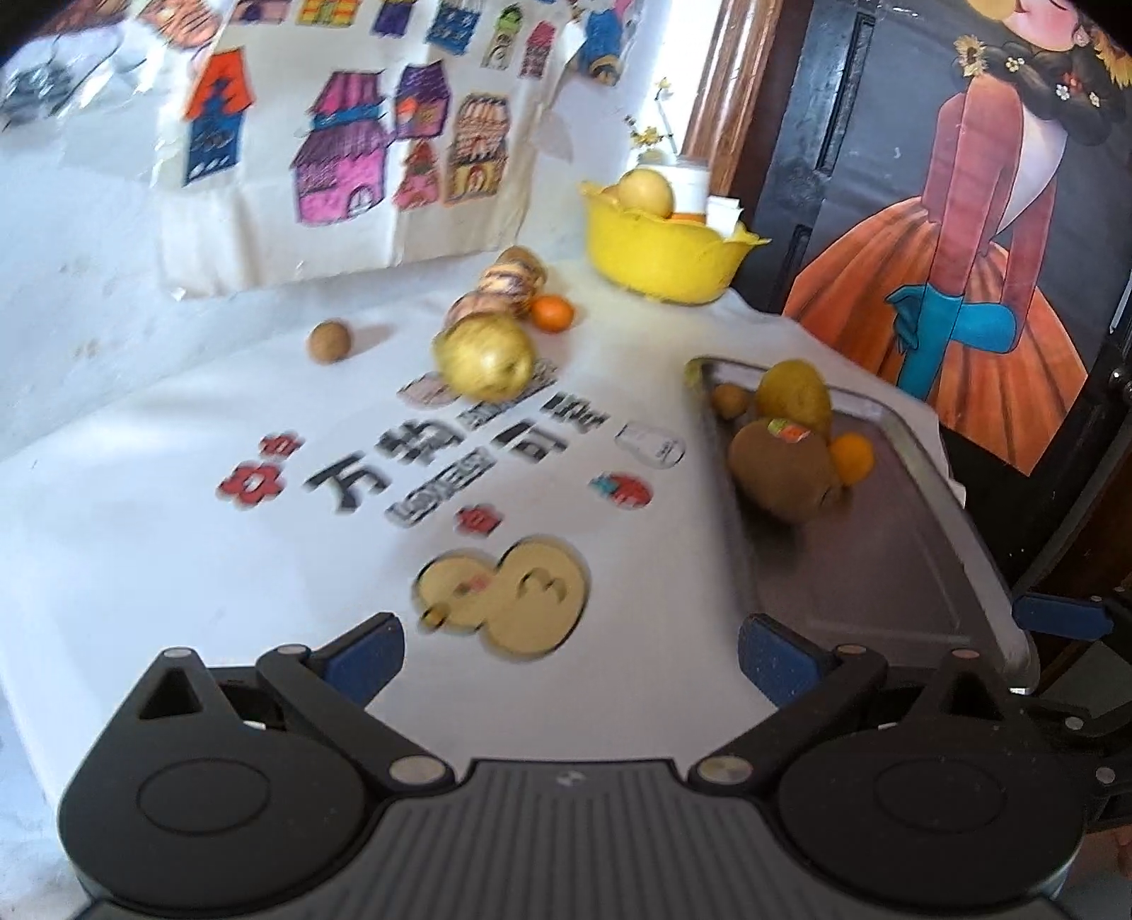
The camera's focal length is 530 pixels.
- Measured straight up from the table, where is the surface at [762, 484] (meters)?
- 0.024 m.
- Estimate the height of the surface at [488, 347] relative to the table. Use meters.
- 0.039 m.
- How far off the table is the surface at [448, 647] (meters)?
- 0.000 m.
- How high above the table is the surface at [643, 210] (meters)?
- 0.099 m.
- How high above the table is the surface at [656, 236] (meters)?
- 0.076 m.
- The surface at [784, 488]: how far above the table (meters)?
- 0.028 m.
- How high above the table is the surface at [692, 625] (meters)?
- 0.000 m.
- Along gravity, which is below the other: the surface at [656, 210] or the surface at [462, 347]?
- The surface at [462, 347].
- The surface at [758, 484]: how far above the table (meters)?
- 0.022 m.
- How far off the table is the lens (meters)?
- 0.155 m.
